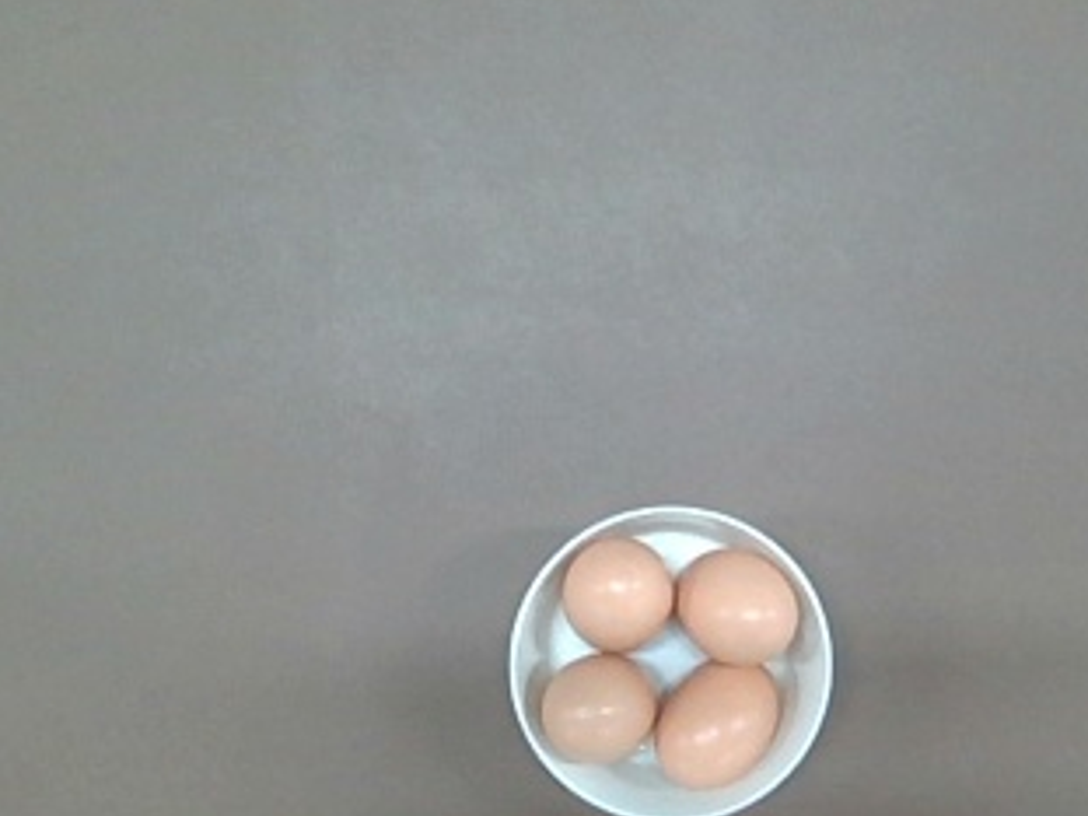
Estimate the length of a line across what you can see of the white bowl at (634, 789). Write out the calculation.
Real span ~ 12.1 cm
Opposite edges: (509, 665), (830, 665)
Span in the image = 830 - 509 = 321 px
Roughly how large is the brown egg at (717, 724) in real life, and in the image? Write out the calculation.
Real span ~ 4.6 cm
Opposite edges: (717, 663), (717, 786)
Span in the image = 786 - 663 = 123 px
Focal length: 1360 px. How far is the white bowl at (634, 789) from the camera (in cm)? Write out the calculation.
Depth = focal length * real span / span in the image = 1360 * 12.1 / 321 = 51.3 cm
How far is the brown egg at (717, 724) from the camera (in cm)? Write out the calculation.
Depth = focal length * real span / span in the image = 1360 * 4.6 / 123 = 50.9 cm
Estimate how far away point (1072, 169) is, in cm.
52.2
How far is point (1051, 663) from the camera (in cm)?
54.7
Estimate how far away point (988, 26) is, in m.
0.516
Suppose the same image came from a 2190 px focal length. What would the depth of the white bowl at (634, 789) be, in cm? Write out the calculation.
Depth = focal length * real span / span in the image = 2190 * 12.1 / 321 = 82.6 cm
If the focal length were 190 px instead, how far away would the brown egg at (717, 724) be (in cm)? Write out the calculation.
Depth = focal length * real span / span in the image = 190 * 4.6 / 123 = 7.1 cm
